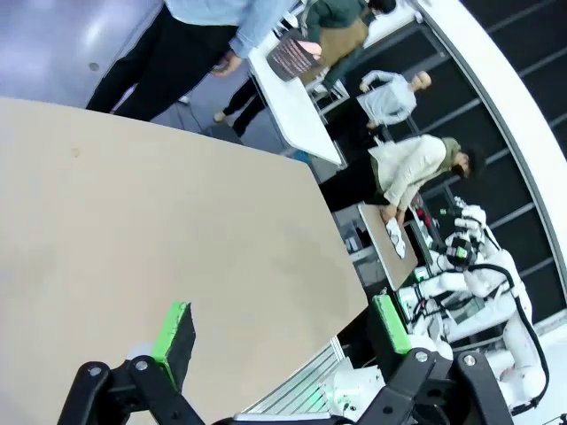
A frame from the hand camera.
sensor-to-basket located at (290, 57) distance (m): 1.550
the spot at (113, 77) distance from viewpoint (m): 1.131
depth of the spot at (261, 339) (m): 0.615
